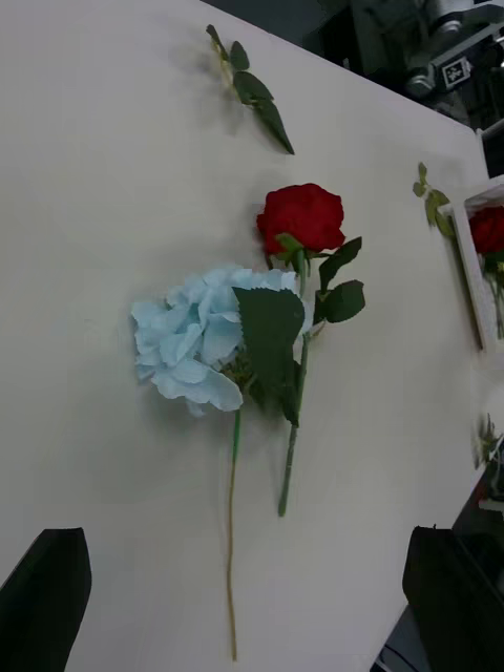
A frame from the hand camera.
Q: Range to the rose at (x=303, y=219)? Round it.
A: 15 inches
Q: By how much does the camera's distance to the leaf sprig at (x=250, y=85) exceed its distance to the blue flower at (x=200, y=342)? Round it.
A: 6 inches
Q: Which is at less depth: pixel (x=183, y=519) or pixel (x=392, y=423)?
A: pixel (x=183, y=519)
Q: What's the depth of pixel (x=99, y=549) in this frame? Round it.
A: 10 inches
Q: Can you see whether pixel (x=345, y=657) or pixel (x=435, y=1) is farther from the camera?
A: pixel (x=435, y=1)
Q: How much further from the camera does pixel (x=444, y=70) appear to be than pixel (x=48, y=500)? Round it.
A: 60 inches
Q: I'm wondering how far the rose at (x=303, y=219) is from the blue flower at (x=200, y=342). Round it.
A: 7 inches
